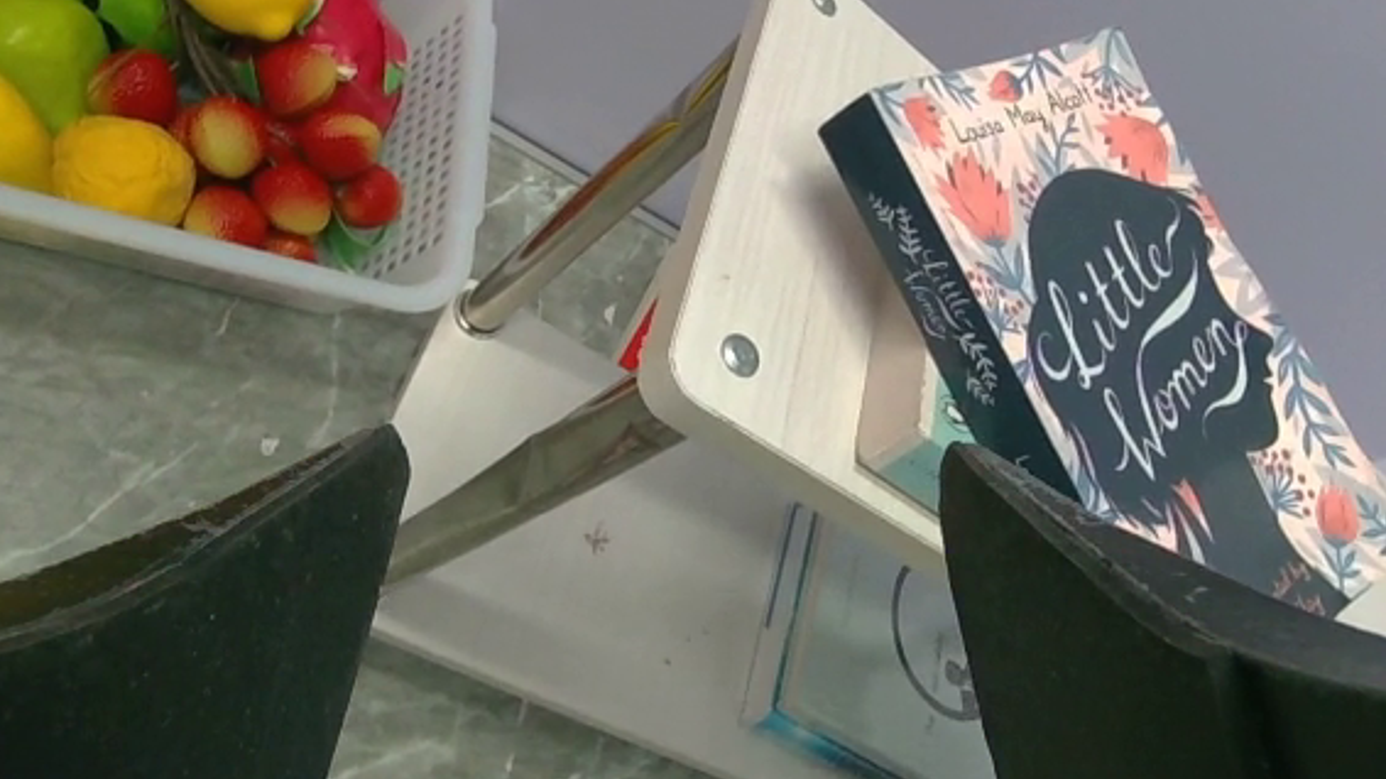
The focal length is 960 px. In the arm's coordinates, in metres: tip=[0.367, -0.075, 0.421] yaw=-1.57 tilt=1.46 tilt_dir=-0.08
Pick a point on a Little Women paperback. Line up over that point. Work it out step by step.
Little Women paperback: at (1110, 344)
Going straight down, the gripper lands at: (134, 747)
Offset right in the picture ≈ 0.156 m
Offset up in the picture ≈ 0.083 m
Picture right, in the arm's axes = (cos(yaw), sin(yaw)) = (cos(-1.57), sin(-1.57)) = (0.001, -1.000)
Picture up, in the arm's axes = (-sin(yaw), cos(yaw)) = (1.000, 0.001)
Move = offset right × picture right + offset up × picture up = 0.156 × (0.001, -1.000) + 0.083 × (1.000, 0.001) = (0.083, -0.156) m
Target = tip + move = (0.367, -0.075) + (0.083, -0.156) = (0.450, -0.231) m
Length of the move = √(0.083² + (-0.156)²) = 0.177 m
Lined up before the move (within 0.02 m)? 0.177 ≥ 0.02, so no
